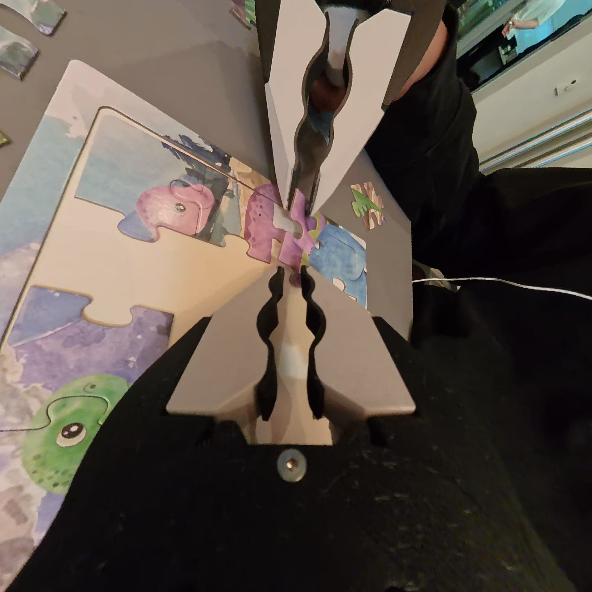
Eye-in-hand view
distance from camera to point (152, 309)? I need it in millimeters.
around 111 millimeters
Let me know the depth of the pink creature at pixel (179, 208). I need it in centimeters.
around 12.6 centimeters
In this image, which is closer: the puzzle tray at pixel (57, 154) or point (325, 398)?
point (325, 398)
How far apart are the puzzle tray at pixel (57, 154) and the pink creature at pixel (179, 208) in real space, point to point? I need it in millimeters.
around 46 millimeters
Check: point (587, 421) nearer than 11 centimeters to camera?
no
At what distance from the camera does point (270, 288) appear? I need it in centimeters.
around 11.5 centimeters
